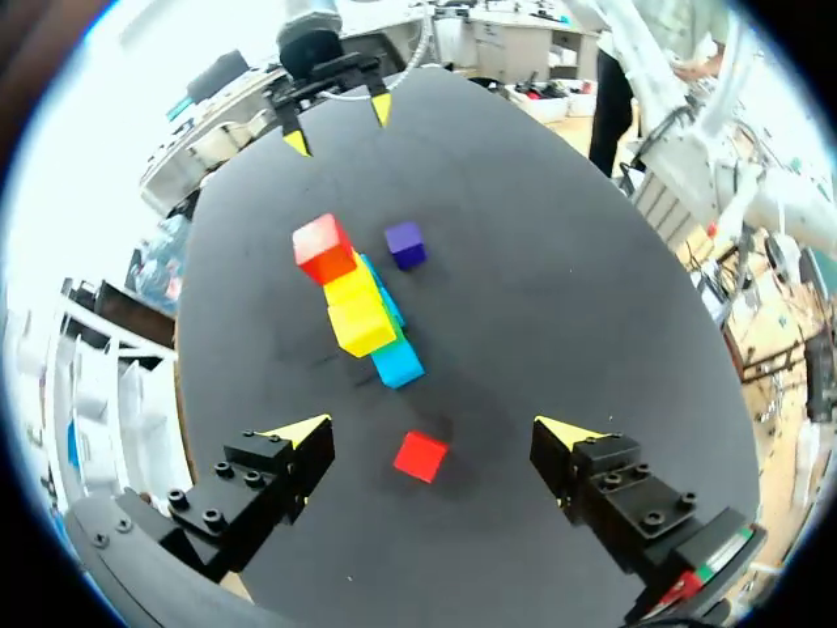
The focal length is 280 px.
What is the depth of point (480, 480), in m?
0.197
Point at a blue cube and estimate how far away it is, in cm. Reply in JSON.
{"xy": [399, 366], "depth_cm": 21.1}
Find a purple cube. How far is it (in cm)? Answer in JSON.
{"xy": [406, 242], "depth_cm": 25.1}
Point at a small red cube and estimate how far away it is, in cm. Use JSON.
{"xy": [420, 457], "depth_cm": 18.5}
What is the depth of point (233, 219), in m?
0.372
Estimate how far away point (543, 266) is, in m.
0.257
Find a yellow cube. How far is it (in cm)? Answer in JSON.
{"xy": [361, 323], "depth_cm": 16.2}
